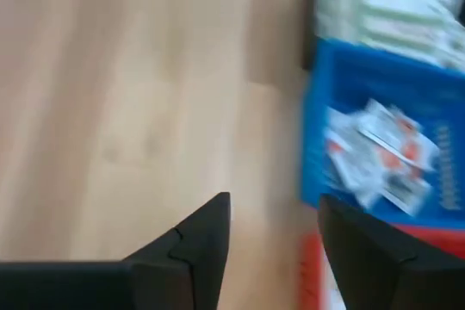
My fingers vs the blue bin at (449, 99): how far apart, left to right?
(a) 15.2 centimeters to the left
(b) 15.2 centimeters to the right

b

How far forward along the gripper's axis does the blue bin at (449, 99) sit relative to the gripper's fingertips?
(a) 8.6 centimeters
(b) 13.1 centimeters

b

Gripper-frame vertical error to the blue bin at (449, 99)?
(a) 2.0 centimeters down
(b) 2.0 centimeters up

b

